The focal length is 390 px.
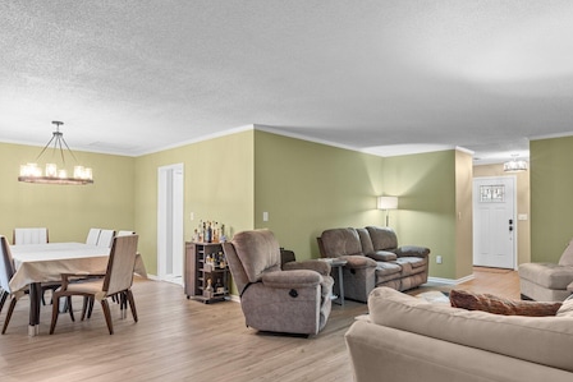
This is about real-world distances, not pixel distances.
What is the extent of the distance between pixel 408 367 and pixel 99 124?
209 inches

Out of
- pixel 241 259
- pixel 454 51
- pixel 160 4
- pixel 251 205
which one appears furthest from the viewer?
pixel 251 205

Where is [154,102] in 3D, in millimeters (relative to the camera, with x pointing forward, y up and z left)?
(4470, 962, 1442)

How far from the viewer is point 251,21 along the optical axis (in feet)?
8.33

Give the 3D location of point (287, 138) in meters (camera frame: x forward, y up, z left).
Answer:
(5.93, 0.78, -0.02)

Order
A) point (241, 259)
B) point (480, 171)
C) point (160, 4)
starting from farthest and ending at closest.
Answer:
point (480, 171) > point (241, 259) > point (160, 4)

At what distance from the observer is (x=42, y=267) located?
4152 mm

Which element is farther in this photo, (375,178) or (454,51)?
(375,178)

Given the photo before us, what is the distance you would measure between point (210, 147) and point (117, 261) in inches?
101

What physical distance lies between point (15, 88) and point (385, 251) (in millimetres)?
5558

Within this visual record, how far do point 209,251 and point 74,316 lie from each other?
5.82ft

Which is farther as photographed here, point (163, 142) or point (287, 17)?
point (163, 142)

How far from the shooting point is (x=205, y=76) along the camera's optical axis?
357cm

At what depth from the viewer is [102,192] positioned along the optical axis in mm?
7739

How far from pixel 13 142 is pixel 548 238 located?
28.2 feet

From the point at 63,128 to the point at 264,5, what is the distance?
15.1 feet

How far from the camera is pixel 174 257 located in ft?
24.4

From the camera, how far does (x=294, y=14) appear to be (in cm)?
244

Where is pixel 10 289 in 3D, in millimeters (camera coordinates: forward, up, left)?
(4058, -989, 2729)

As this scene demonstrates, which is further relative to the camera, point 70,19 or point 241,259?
point 241,259

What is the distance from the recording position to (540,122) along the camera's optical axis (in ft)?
16.0

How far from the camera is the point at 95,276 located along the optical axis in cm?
468

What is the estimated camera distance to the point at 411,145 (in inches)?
268
